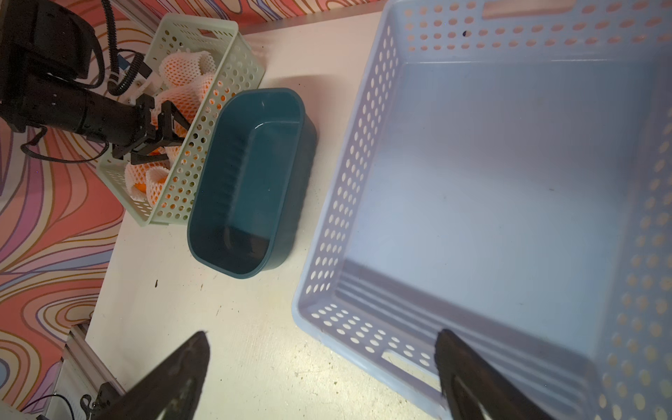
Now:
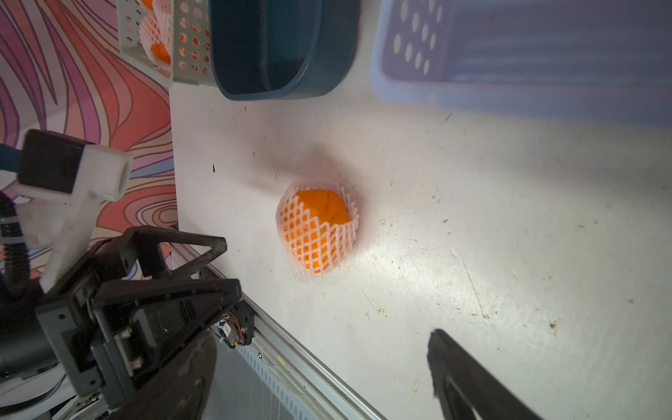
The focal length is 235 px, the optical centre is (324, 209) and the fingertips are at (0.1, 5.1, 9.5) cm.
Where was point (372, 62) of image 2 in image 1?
[293, 301]
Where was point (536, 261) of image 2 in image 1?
out of view
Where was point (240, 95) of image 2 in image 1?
[206, 261]
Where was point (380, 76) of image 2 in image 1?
[296, 310]
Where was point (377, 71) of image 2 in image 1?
[295, 307]
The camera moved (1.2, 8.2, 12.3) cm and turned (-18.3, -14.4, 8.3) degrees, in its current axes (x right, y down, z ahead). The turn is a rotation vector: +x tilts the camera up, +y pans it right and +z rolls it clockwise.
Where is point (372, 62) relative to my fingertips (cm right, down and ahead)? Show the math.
Same point in image 1: (293, 301)
Lens distortion: small, but non-square pixels can throw off triangulation
Estimated depth ≈ 12.8 cm
Right of the camera ≈ 2.6 cm
Down from the camera ≈ -7.5 cm
Offset = (right, down, depth) − fingertips = (2.6, -7.5, 12.8) − (0.1, 5.1, 9.5) = (2.5, -12.6, 3.3) cm
Between the fingers? no
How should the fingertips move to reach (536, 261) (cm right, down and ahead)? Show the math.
Same point in image 1: out of view, so can't triangulate
Estimated depth ≈ 16.0 cm
Right of the camera ≈ 14.5 cm
Down from the camera ≈ 3.3 cm
Offset = (right, down, depth) − fingertips = (14.5, 3.3, 16.0) − (0.1, 5.1, 9.5) = (14.4, -1.8, 6.5) cm
Between the fingers? no
